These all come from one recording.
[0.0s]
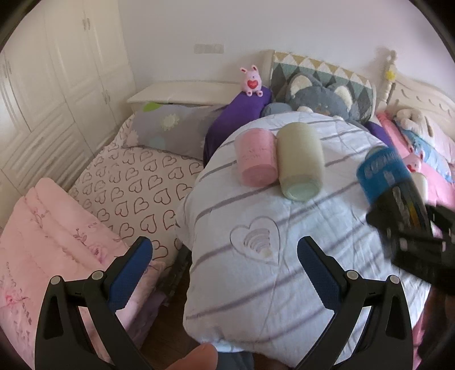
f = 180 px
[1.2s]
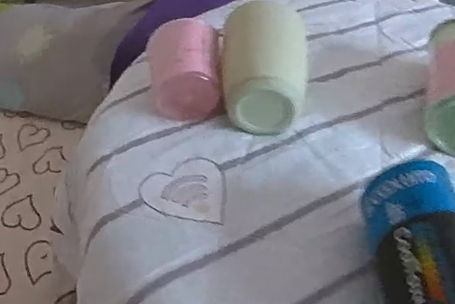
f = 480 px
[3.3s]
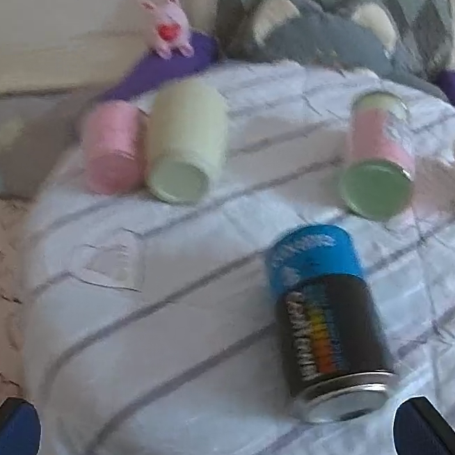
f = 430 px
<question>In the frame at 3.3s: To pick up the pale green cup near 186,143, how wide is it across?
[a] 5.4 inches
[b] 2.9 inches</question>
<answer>b</answer>
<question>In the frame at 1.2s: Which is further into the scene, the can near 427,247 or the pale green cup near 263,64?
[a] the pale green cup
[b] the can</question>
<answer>a</answer>
